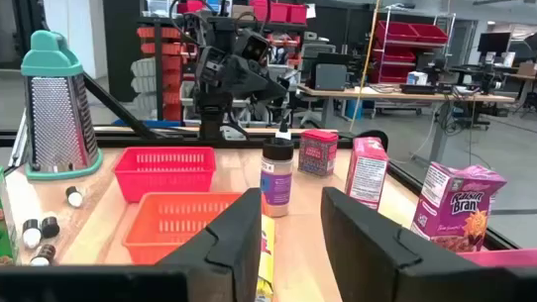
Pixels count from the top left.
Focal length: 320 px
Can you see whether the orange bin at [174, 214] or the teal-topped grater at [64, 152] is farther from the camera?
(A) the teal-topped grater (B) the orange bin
A

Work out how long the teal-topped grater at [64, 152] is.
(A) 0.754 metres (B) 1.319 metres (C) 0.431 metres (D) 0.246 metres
D

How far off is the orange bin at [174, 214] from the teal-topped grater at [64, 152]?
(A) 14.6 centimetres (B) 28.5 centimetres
B

